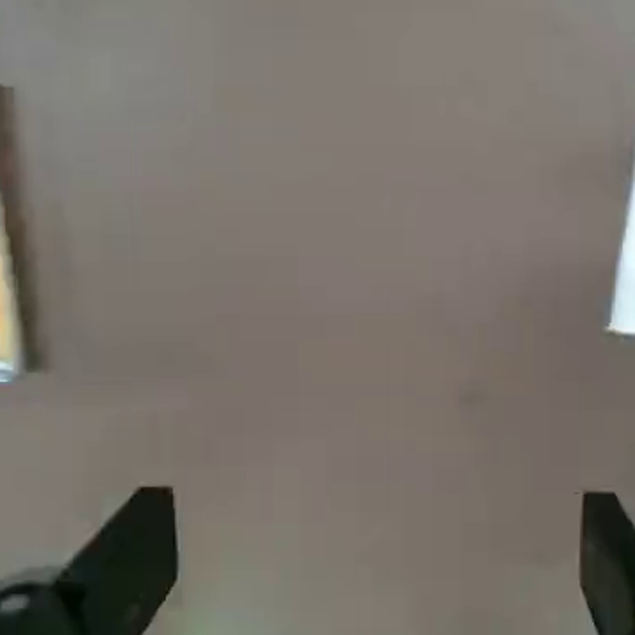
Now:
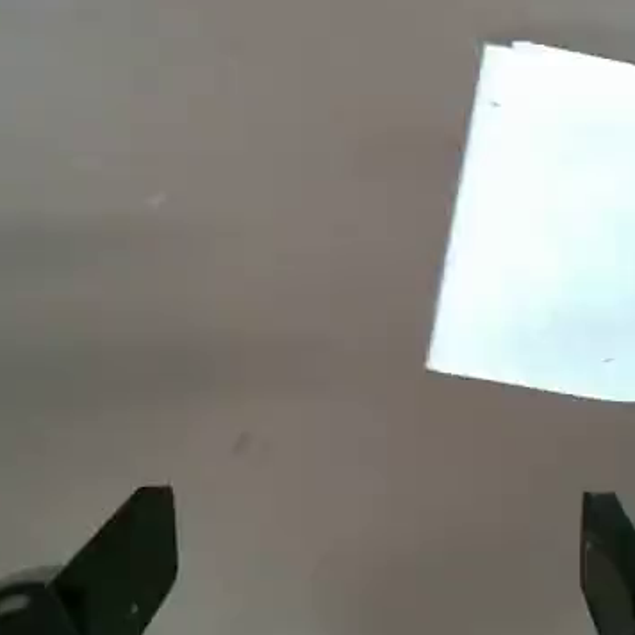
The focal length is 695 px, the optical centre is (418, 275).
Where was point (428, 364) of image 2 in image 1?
[609, 327]
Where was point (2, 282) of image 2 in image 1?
[278, 284]
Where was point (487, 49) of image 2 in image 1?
out of view
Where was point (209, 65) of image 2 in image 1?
[442, 106]
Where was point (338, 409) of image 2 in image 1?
[539, 367]
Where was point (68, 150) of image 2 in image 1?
[332, 179]
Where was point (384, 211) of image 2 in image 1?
[576, 210]
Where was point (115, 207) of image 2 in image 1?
[367, 220]
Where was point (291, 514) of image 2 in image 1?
[502, 454]
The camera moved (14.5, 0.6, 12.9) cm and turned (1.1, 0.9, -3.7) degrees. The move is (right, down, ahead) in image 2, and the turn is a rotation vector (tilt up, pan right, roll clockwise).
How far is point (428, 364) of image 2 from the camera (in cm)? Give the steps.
In image 1: (609, 327)
Lens distortion: small
Without the rotation = (609, 327) rotated by (-1.1, -0.9, 3.7) degrees = (593, 352)
Shift in x = 593 - 428 = 165 px
Pixels from centre = 593 - 418 = 175 px
Depth = (focal length · move right - pixels from centre · move ahead) / shift = (695 · 14.5 - 175 · 12.9) / 165 = (10077.5 - 2257.5) / 165 = 7820 / 165 = 47.4 cm
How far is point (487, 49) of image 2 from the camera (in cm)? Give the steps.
In image 1: out of view, so can't triangulate
Depth by eye ≈ 41.6 cm
